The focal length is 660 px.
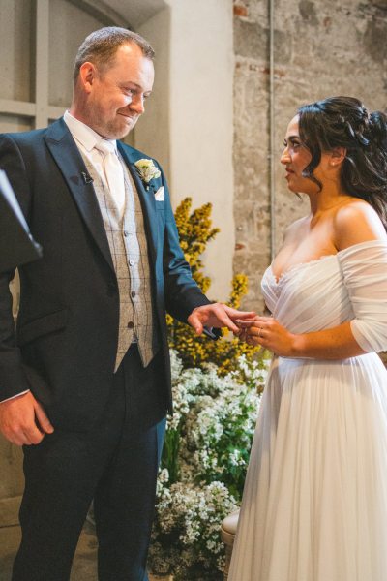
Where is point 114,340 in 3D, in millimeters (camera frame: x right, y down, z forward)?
(-243, 154, 2037)

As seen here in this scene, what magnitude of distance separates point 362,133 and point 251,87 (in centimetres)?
241

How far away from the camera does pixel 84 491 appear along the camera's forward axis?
6.67 ft

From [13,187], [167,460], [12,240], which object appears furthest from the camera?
[167,460]

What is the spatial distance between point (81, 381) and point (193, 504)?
1380 millimetres

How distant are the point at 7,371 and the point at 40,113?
2675 millimetres

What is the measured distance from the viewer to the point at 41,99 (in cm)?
414

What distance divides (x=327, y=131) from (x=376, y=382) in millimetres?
837

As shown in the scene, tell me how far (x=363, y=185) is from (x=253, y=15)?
2.73 metres

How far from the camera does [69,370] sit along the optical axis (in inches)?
77.5

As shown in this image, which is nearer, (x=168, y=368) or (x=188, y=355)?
(x=168, y=368)

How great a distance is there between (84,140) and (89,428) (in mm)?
924

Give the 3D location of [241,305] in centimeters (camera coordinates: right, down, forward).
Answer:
(32, 10, 446)

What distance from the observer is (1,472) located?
4.04 meters

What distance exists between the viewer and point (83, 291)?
1.99 meters

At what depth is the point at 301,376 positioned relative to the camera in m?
2.16

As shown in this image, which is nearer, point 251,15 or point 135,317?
point 135,317

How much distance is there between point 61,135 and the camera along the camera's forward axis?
6.91ft

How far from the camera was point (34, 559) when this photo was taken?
1.98 m

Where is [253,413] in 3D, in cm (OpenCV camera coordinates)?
(32, 65, 346)

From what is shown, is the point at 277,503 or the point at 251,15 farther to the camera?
the point at 251,15

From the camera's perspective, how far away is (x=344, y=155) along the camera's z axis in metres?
2.20

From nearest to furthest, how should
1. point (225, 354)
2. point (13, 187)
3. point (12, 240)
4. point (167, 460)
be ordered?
point (12, 240) → point (13, 187) → point (167, 460) → point (225, 354)
